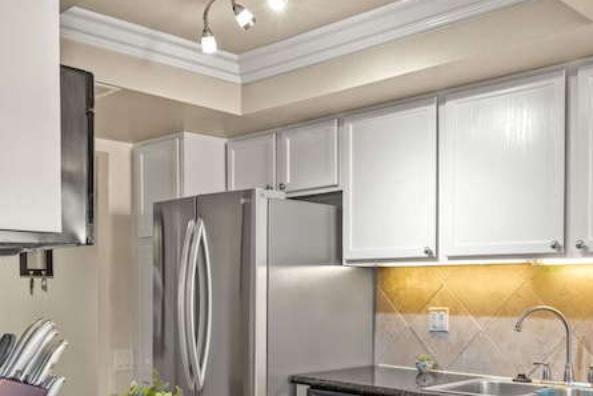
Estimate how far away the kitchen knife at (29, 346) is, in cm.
148.9
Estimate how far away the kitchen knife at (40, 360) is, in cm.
150.4
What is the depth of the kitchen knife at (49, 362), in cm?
150.4
